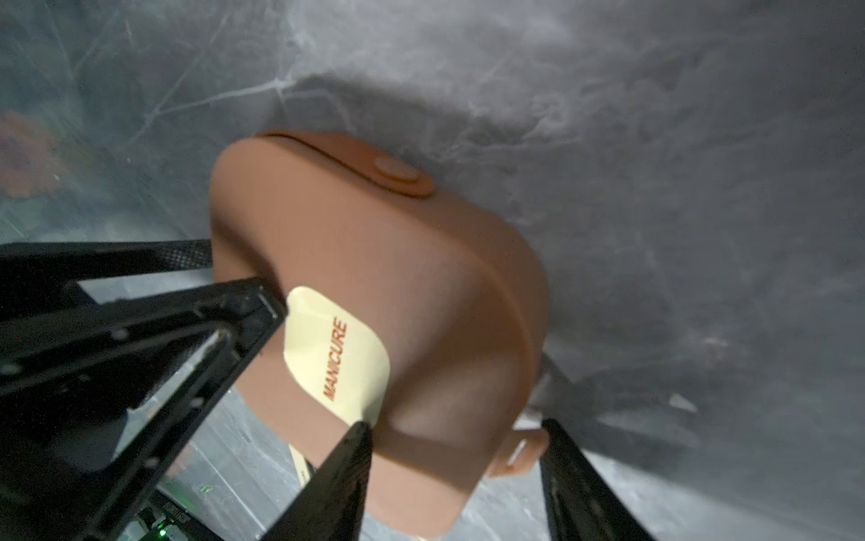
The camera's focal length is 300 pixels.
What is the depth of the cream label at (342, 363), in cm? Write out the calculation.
Real span ≈ 3.9 cm
Edge pixels: (285, 320), (384, 395)
Span in the image = √((384 − 285)² + (395 − 320)²) = 124 px
Depth = focal length × real span ÷ span in the image = 300 × 3.9 ÷ 124 = 9.4 cm
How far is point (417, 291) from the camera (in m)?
0.069
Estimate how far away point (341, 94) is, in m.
0.093
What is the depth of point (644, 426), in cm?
8.5
